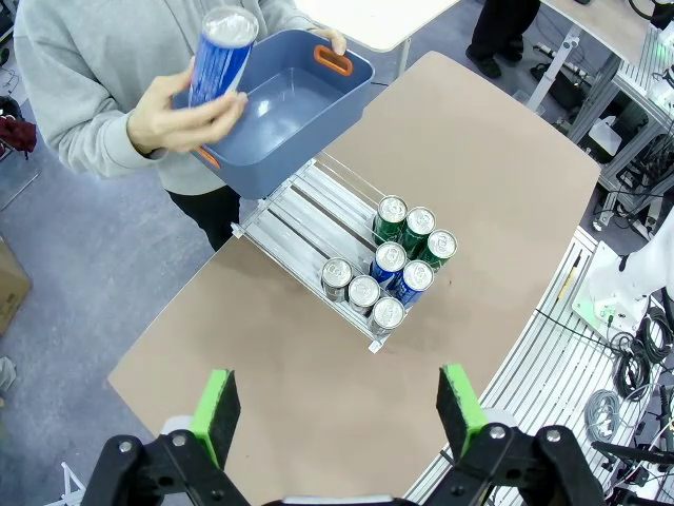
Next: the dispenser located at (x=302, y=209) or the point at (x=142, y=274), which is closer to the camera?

The dispenser located at (x=302, y=209)

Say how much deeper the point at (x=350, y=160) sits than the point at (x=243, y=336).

13.0 cm

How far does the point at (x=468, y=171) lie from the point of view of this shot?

83.4 cm

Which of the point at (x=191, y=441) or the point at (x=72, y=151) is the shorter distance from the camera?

The point at (x=191, y=441)

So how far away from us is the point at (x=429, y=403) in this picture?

66.9 cm

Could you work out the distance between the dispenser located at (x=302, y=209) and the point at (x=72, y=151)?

46.9 cm

